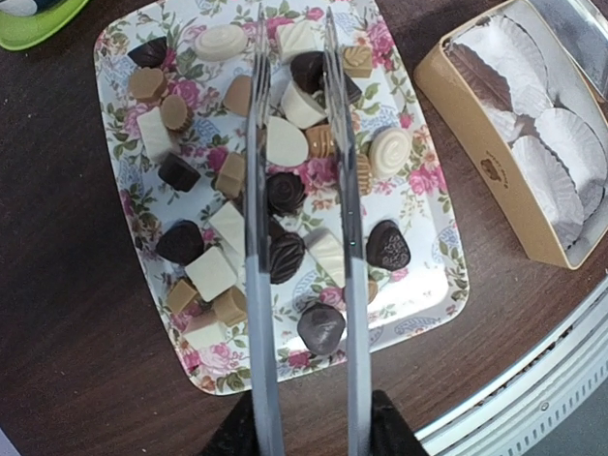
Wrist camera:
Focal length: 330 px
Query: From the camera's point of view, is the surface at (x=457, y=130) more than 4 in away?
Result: yes
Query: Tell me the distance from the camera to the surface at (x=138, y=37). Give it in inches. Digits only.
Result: 8.1
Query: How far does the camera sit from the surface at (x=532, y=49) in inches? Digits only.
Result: 7.9
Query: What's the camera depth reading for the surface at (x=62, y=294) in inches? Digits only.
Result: 8.5
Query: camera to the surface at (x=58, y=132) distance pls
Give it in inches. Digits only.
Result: 8.3
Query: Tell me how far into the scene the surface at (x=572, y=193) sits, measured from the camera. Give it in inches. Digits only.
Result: 7.6
